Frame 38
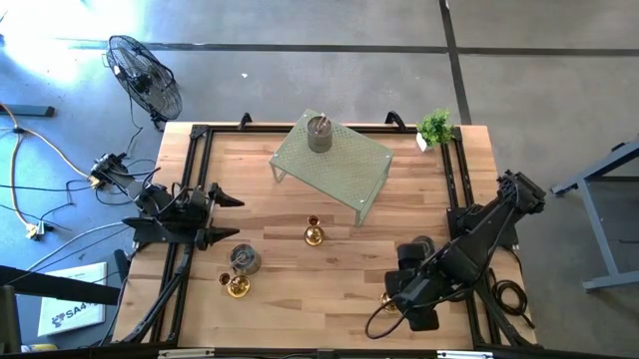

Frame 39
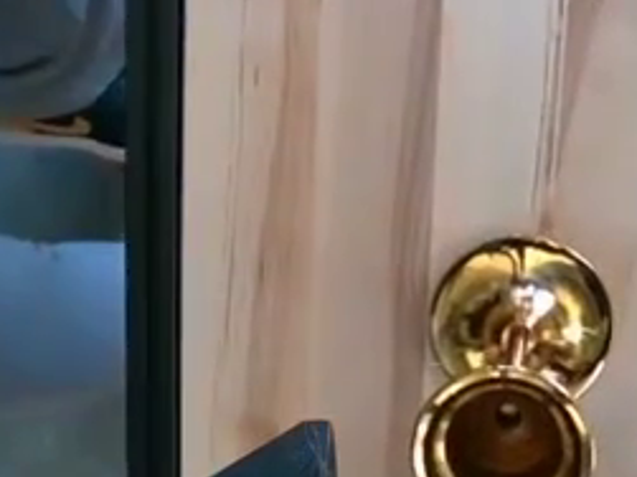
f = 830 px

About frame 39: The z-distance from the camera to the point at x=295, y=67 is 12.4 inches.
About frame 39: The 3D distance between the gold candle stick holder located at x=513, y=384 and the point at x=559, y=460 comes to 0.6 inches.
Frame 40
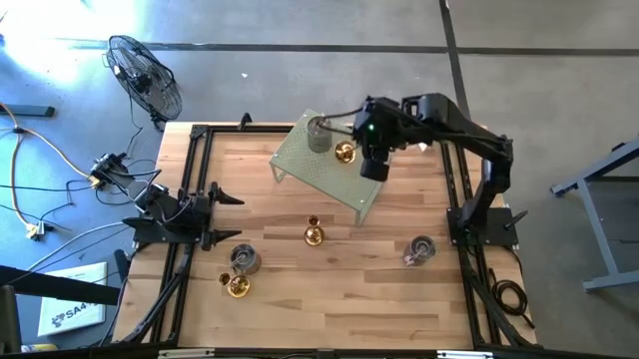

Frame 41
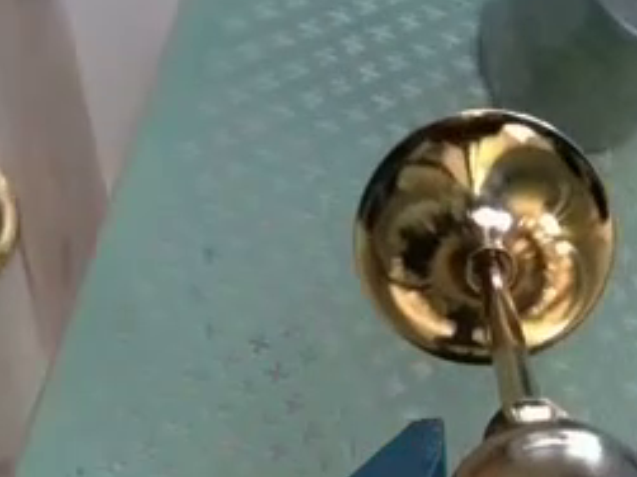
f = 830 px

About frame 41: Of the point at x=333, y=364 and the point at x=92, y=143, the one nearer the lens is the point at x=333, y=364.
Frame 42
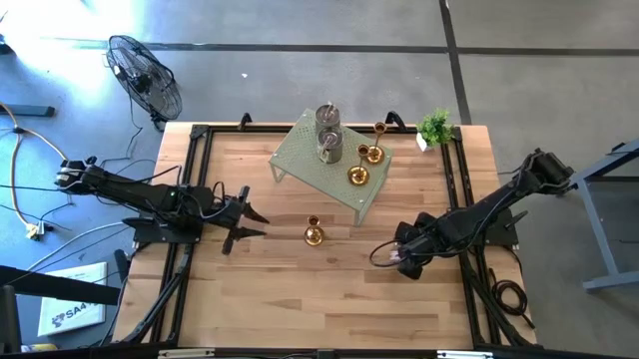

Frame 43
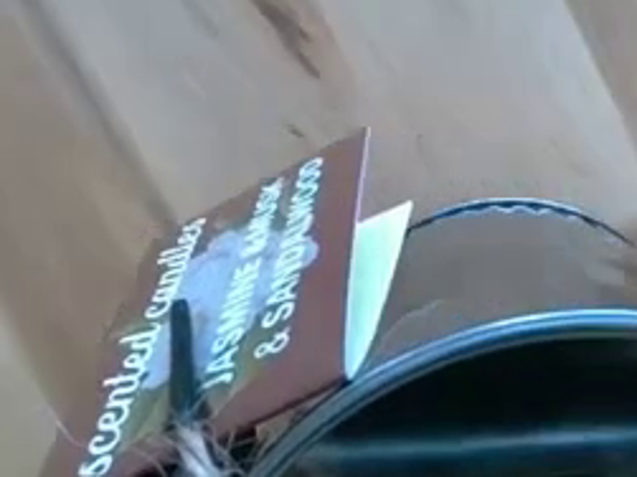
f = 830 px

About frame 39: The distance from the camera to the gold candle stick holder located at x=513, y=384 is 5.8 inches.
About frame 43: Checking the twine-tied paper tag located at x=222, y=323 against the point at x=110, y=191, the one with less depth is the twine-tied paper tag located at x=222, y=323.
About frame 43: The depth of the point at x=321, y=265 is 3.3 inches.
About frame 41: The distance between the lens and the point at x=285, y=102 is 11.7 inches.
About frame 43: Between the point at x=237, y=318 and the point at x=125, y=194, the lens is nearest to the point at x=237, y=318.
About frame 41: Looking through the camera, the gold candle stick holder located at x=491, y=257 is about 7.7 inches away.
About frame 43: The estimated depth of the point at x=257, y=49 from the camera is 6.9 inches.
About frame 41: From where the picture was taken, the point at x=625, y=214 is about 11.9 inches away.
